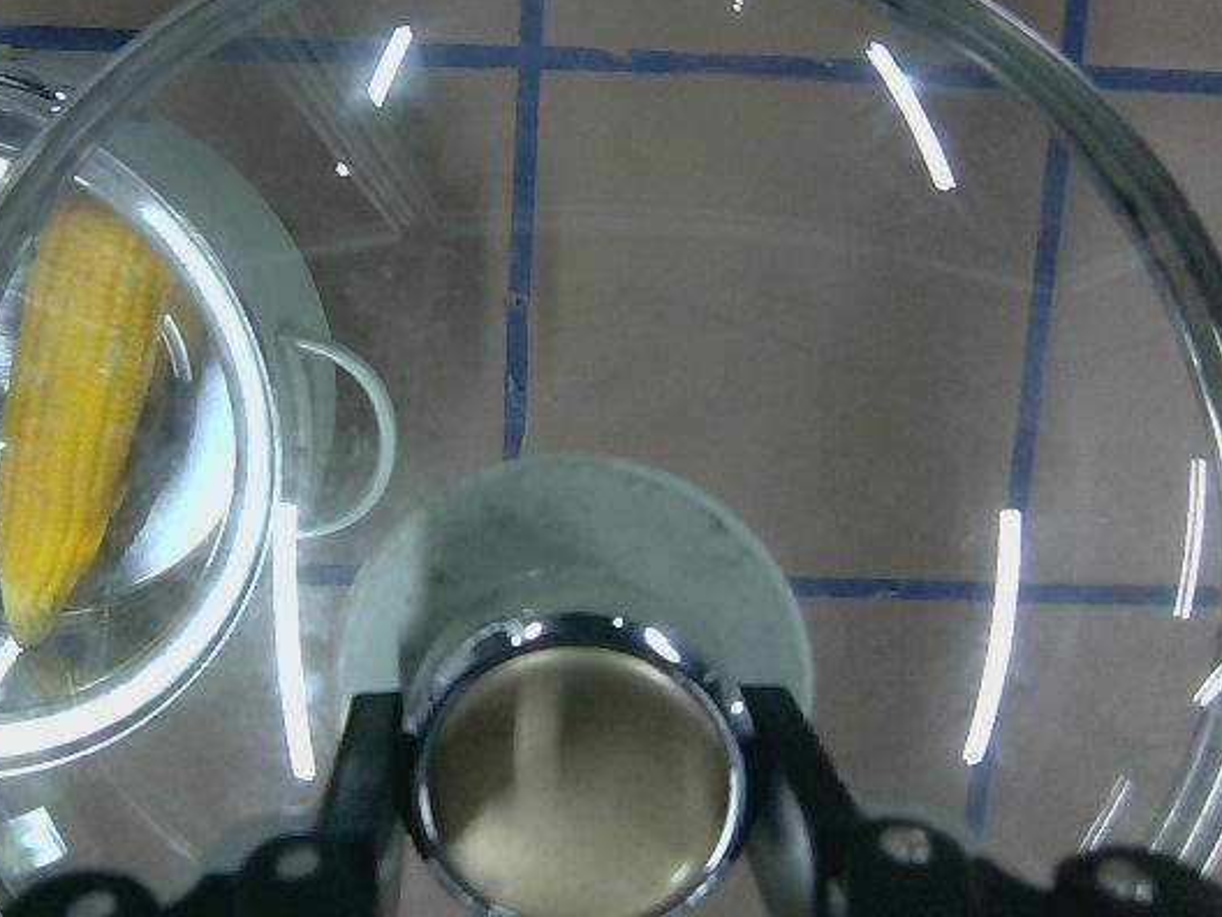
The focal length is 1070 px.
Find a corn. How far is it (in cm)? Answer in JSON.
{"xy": [96, 285], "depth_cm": 37.7}
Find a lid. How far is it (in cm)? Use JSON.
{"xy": [681, 193], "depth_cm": 47.5}
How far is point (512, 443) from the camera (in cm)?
49.4
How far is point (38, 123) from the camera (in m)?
0.340
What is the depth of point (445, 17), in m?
0.459
